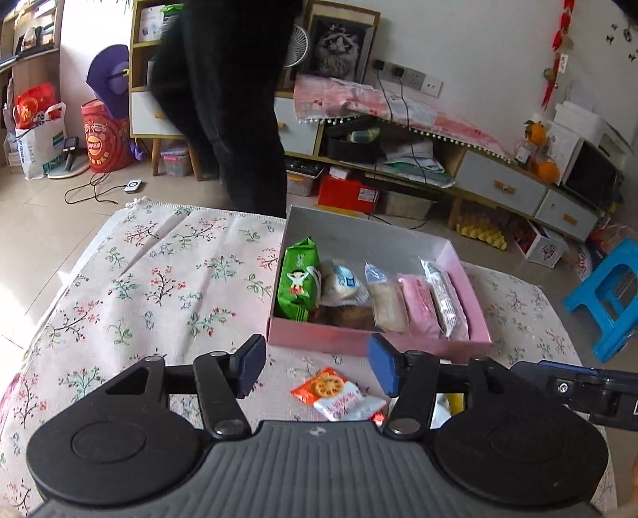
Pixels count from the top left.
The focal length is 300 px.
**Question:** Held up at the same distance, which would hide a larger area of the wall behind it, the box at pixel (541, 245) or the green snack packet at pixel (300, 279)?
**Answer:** the box

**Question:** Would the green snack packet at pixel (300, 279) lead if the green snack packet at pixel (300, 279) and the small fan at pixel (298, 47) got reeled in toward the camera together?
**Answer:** yes

